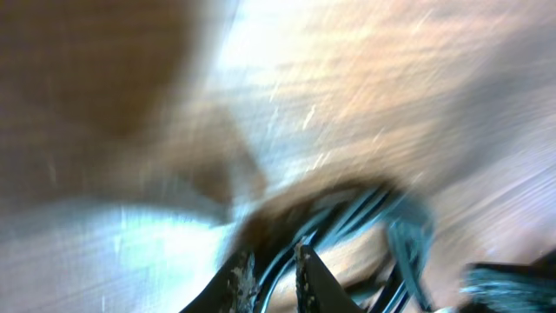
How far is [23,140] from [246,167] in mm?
56

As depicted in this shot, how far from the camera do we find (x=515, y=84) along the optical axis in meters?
0.135

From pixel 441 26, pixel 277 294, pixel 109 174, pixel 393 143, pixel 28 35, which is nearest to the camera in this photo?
pixel 28 35

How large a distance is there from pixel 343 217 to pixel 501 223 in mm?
189

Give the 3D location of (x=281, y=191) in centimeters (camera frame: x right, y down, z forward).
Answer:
(0.1, 1.3, 10.5)

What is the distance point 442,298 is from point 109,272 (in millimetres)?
298

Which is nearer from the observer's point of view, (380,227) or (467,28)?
(467,28)

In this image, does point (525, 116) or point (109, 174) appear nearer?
point (109, 174)

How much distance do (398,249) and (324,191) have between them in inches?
3.24

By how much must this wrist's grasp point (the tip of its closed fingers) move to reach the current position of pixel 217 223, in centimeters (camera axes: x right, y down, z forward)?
(-2.1, -1.1, 0.5)

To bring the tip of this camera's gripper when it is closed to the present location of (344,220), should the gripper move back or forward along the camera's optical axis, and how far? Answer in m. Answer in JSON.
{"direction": "forward", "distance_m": 0.036}

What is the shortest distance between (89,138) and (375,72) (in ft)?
0.284

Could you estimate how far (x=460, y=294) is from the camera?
0.293 m

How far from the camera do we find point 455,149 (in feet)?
0.465

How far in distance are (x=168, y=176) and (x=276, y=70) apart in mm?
44

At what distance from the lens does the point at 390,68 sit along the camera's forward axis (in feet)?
0.317

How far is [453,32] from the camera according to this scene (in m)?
0.100

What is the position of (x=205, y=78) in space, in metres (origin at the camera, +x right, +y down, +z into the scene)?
(-0.019, -0.020, 0.073)

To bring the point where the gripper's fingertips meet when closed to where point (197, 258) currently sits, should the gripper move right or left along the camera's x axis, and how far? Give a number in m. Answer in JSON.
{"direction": "left", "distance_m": 0.029}

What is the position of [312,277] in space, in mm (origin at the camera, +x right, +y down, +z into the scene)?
(8, 29, 68)

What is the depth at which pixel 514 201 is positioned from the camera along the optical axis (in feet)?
0.715

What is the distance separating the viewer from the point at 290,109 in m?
0.088

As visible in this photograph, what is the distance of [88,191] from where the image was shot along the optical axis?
0.075 meters

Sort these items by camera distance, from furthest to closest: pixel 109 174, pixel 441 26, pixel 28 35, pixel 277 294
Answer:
pixel 277 294, pixel 441 26, pixel 109 174, pixel 28 35

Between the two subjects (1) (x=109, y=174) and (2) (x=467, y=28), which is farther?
(2) (x=467, y=28)

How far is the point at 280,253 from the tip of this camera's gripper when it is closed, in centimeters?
2.8

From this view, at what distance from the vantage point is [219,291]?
0.061 meters
